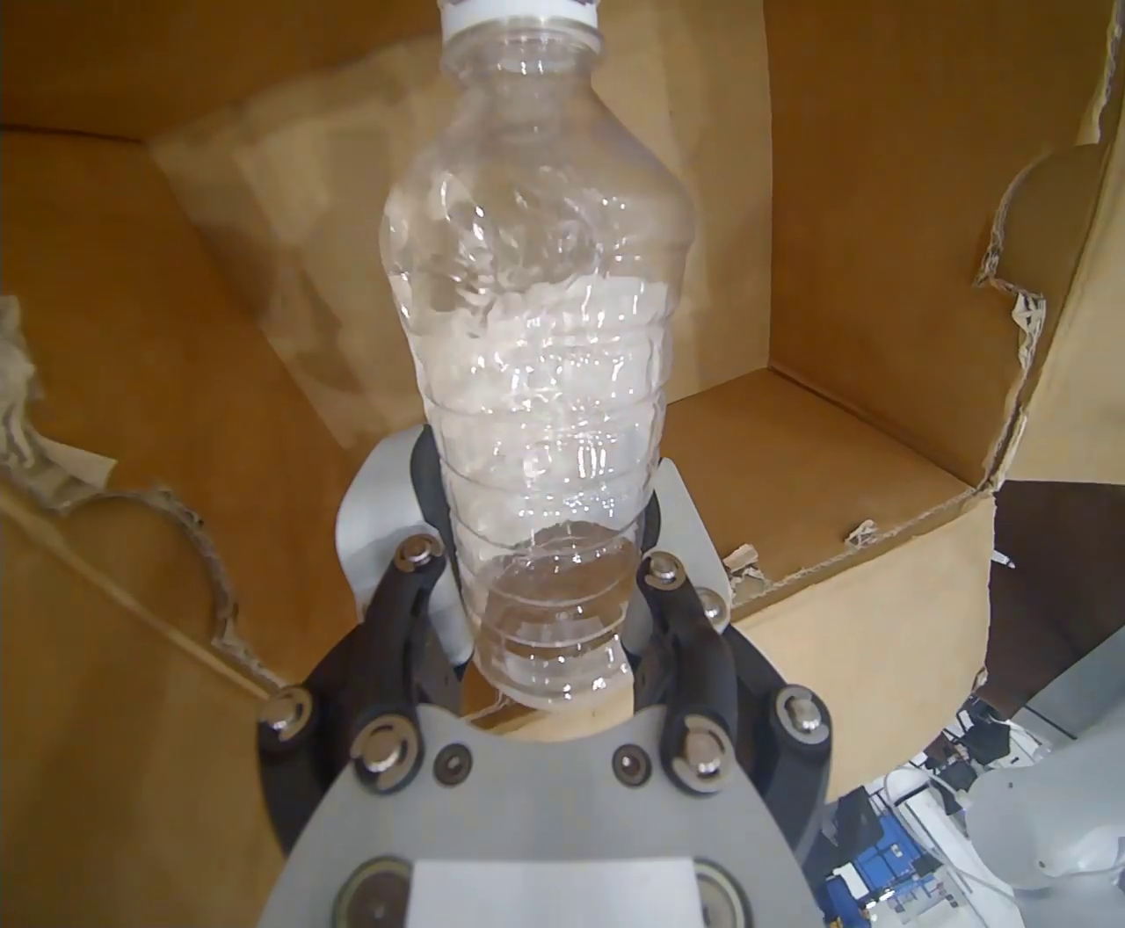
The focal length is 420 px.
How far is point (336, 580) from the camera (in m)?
0.197
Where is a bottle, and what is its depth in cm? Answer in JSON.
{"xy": [537, 236], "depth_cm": 7.3}
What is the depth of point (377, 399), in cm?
24.5
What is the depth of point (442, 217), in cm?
7.4
